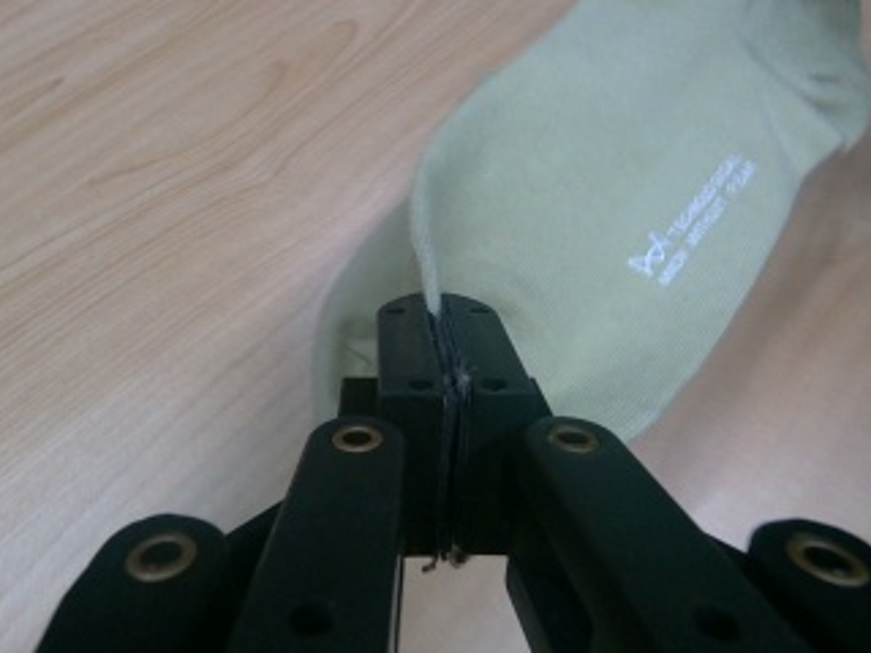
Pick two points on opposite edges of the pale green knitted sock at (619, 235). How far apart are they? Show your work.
True span ≈ 7.7 cm
Edge pixels: (453, 120), (733, 314)
Apparent span = √((733 - 453)² + (314 - 120)²) = 341 px
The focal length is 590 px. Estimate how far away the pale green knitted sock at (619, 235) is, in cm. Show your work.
Distance = focal length · true span / apparent span = 590 · 7.7 / 341 = 13.3 cm
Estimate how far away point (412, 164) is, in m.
0.237
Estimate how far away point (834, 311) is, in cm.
21.0
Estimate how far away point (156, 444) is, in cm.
18.2
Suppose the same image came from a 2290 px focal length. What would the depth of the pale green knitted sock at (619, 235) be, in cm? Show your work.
Distance = focal length · true span / apparent span = 2290 · 7.7 / 341 = 51.7 cm
